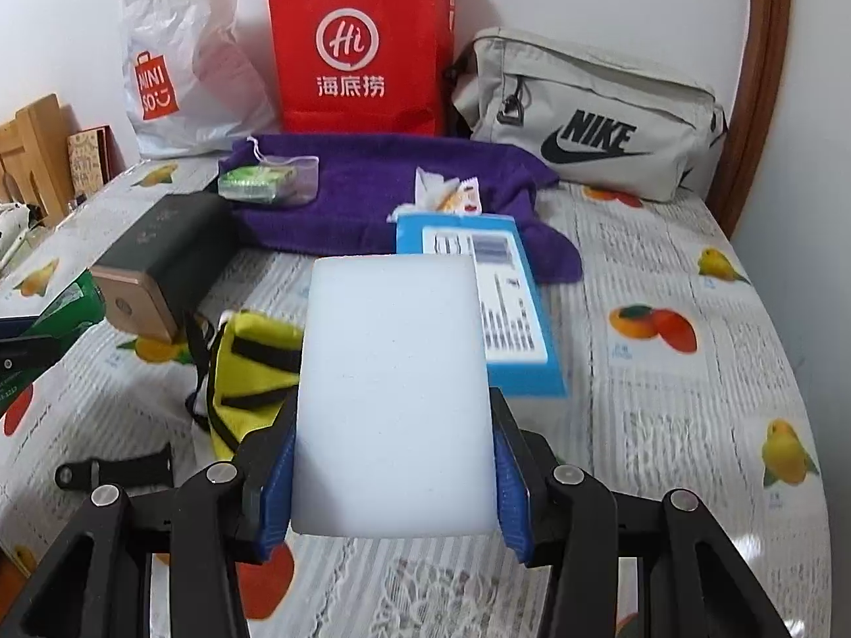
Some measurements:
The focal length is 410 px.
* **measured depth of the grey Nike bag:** 406mm
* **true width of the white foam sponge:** 48mm
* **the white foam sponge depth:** 93mm
